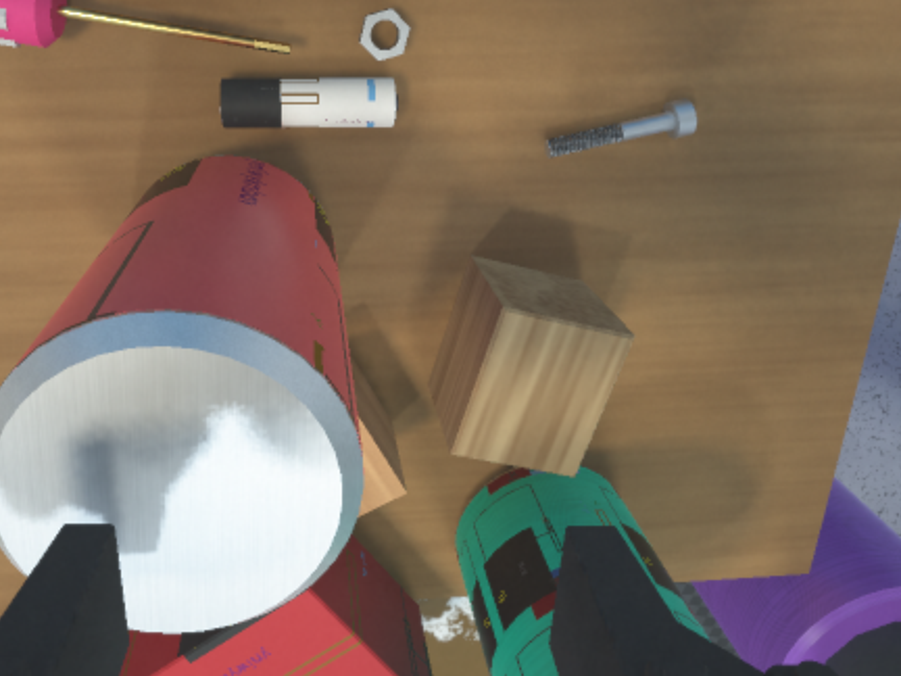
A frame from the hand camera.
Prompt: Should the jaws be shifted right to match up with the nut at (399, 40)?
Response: yep

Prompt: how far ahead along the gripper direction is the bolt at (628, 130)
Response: 13.5 centimetres

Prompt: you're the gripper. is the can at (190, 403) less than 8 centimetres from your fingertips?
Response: yep

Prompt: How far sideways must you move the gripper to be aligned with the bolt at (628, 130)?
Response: 8.7 centimetres right

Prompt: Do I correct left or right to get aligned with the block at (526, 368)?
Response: right

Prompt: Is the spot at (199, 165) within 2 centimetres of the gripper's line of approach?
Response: nope

